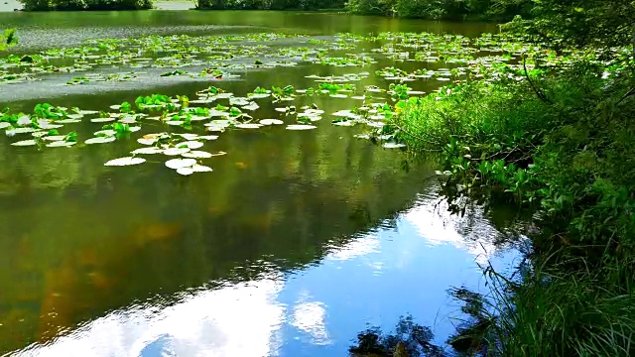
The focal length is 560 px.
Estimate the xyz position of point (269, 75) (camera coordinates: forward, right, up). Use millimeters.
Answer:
(10875, -934, 1994)

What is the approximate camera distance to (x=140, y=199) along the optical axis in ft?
15.5

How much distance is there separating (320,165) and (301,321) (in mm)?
2870

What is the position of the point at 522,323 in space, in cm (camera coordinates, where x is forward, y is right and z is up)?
(237, 87, -61)

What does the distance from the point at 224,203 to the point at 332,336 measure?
204 centimetres

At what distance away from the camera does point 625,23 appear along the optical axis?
3.23 meters

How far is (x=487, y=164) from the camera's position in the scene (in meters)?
4.80

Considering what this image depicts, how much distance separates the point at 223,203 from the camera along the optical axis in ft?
15.4

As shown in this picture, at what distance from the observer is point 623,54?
3498mm

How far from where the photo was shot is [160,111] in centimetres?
780

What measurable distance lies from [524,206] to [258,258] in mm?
2313

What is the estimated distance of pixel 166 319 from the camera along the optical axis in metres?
3.09

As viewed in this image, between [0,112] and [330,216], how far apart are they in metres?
5.51

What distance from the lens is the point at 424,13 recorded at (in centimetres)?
2920

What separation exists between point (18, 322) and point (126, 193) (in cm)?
195

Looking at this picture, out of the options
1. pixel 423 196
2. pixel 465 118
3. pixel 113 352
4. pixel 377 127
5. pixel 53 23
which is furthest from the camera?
pixel 53 23

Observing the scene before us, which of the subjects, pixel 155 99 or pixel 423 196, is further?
pixel 155 99

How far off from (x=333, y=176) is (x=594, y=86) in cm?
251

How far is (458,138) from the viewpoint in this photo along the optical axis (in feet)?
18.5

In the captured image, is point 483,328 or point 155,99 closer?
point 483,328

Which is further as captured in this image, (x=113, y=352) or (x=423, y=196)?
(x=423, y=196)

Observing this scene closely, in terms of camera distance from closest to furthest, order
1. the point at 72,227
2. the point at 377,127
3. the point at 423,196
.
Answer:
the point at 72,227 → the point at 423,196 → the point at 377,127

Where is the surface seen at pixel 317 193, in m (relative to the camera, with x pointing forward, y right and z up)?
(5.02, 0.00, -0.14)
